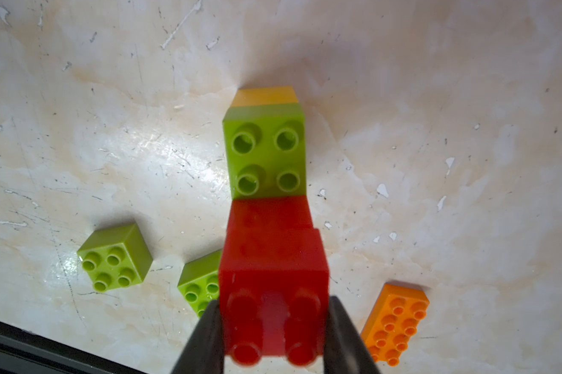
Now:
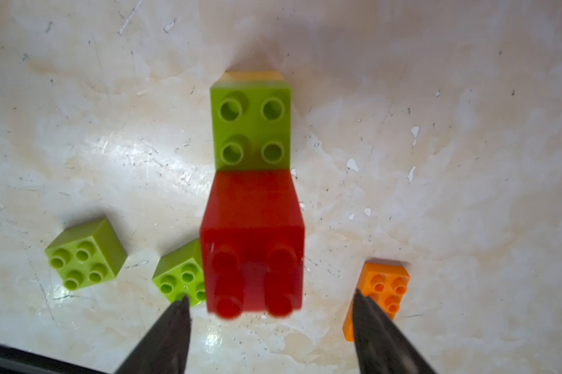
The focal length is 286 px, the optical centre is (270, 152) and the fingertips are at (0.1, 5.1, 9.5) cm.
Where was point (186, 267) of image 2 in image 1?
[211, 278]
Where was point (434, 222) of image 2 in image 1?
[459, 251]
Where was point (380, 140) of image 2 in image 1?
[413, 168]
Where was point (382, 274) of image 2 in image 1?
[401, 297]
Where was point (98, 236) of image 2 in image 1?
[128, 243]
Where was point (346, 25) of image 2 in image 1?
[391, 53]
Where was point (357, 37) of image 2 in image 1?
[401, 65]
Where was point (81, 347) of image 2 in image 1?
[103, 339]
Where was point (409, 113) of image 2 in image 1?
[446, 144]
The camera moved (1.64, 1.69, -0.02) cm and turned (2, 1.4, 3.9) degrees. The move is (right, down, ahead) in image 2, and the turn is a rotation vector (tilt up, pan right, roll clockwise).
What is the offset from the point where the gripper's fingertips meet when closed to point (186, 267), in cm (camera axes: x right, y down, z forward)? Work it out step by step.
In image 1: (211, 278)
Lens distortion: small
Corrected for the turn = (211, 278) rotated by (-2, -1.4, -3.9) degrees = (212, 295)
Disparity in y = 295 - 267 = 28 px
Pixels from centre = 295 - 152 = 143 px
Depth = (focal length * move down - pixels from centre * move ahead) / disparity = (286 * 1.69 - 143 * (-0.02)) / 28 = (483.34 - (-2.86)) / 28 = 486.2 / 28 = 17.4 cm
Right of the camera ~ -5.1 cm
Down from the camera ~ 6.6 cm
Offset = (right, down, depth) - fingertips = (-5.1, 6.6, 17.4) - (0.1, 5.1, 9.5) = (-5.2, 1.5, 7.9) cm
Would closing now pinch that exact spot? no
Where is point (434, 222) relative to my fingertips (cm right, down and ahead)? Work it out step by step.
In image 1: (459, 251)
Lens distortion: small, but non-square pixels can throw off triangulation
Estimated depth ~ 20.4 cm
Right of the camera ~ 11.7 cm
Down from the camera ~ 4.7 cm
Offset = (right, down, depth) - fingertips = (11.7, 4.7, 20.4) - (0.1, 5.1, 9.5) = (11.6, -0.4, 10.9) cm
Would closing now pinch that exact spot? no
